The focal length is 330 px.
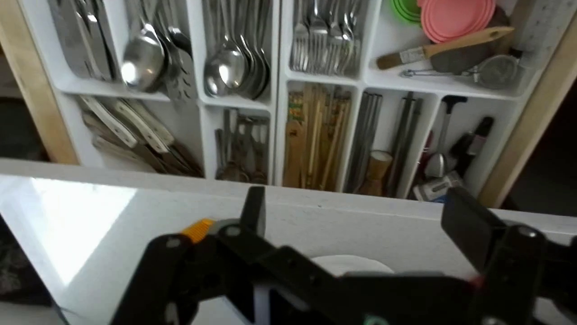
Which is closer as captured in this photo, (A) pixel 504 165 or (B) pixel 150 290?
(B) pixel 150 290

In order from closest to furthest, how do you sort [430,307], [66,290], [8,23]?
[430,307] < [8,23] < [66,290]

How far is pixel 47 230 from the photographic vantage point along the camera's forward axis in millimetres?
562

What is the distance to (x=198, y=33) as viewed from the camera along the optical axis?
1.604 ft

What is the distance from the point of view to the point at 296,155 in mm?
603

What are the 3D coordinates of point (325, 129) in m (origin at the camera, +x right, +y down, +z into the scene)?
(0.060, -0.059, 0.571)

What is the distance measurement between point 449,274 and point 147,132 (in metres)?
0.570

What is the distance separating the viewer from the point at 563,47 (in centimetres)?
42.9

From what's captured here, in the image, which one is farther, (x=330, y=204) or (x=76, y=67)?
(x=76, y=67)

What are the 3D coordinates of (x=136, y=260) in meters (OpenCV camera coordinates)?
(-0.276, 0.173, 0.591)

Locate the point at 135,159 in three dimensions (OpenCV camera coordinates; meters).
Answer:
(-0.302, -0.009, 0.641)

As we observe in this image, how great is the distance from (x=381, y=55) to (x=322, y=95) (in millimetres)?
108

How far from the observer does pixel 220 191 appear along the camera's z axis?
50.5 cm

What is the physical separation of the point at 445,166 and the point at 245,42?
15.41 inches

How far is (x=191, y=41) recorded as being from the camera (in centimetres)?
49.1

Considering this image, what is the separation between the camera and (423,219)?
473mm

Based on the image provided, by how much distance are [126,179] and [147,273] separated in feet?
1.530

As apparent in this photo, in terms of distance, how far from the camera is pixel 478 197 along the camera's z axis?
1.938ft

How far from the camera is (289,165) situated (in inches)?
24.31

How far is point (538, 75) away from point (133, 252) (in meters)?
0.687

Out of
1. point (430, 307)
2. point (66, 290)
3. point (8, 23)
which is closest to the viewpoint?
point (430, 307)

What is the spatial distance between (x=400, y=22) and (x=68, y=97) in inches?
21.79

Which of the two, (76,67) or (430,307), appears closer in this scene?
(430,307)
